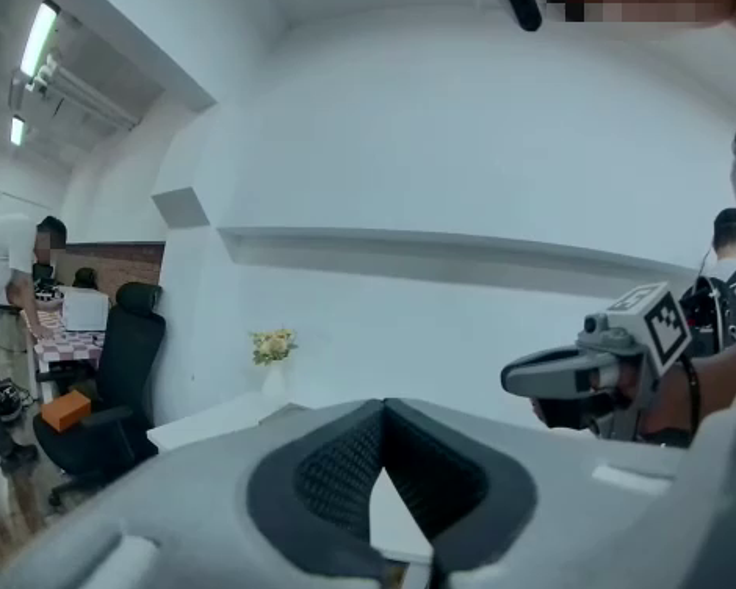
Query: Which is farther away in this picture, the surface at (288, 93) or the surface at (409, 395)?
Result: Probably the surface at (288, 93).
Query: Let me know the depth of the surface at (292, 343).
Result: The depth is 91.2 cm.
Query: distance from the surface at (332, 326) to the surface at (409, 395)?
Result: Roughly 42.4 cm in a straight line.
Query: What's the depth of the surface at (559, 401) in this frame?
Result: 18.4 cm from the camera.
